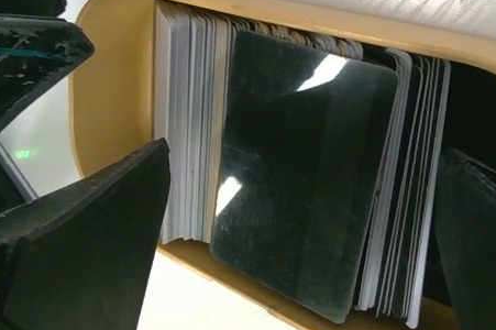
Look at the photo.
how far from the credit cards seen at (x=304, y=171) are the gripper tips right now 8 mm
